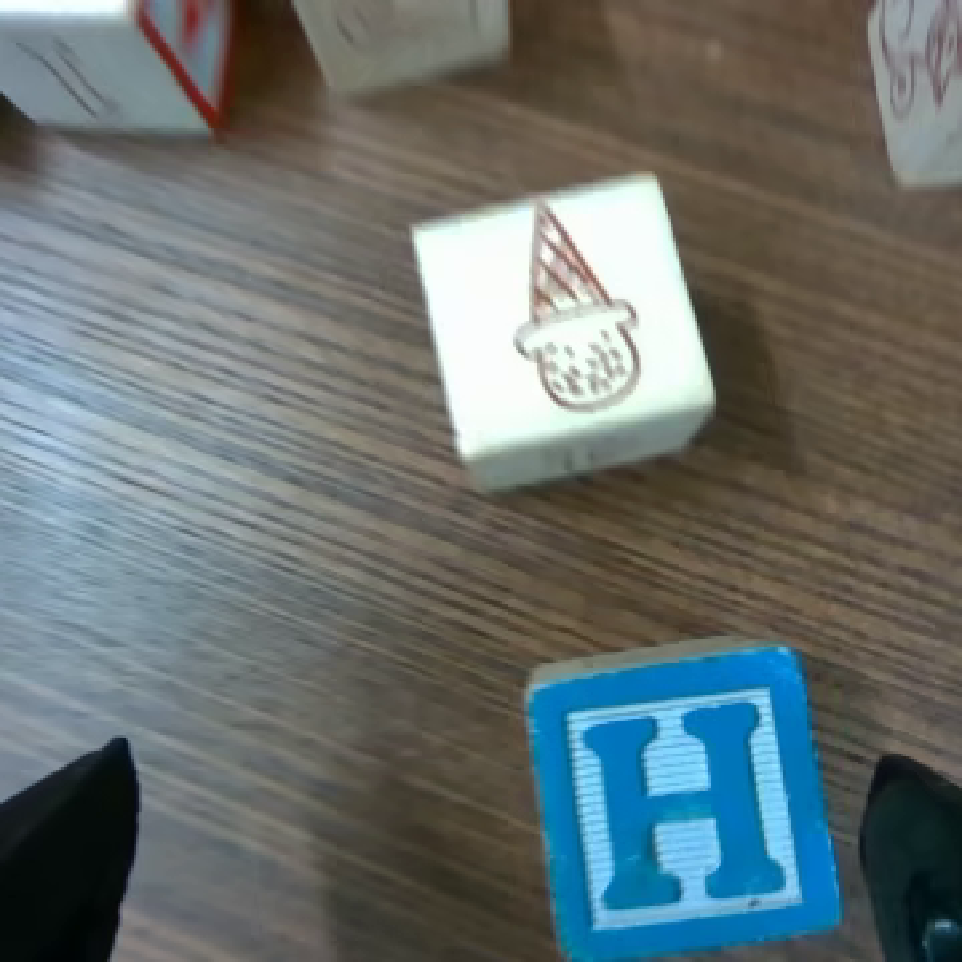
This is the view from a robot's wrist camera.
Query: vertical offset, wrist-cam image, gripper line to the pale wooden cube at pixel column 100, row 65
Answer in millimeters.
Result: 74 millimeters up.
Query: Horizontal alignment with the pale wooden cube at pixel column 100, row 65 requires moving which way, left or right?
Result: Left.
Query: Looking down the gripper's axis, how far ahead of the tips is the pale wooden cube at pixel column 100, row 65 (millimeters)?
Result: About 68 millimeters.
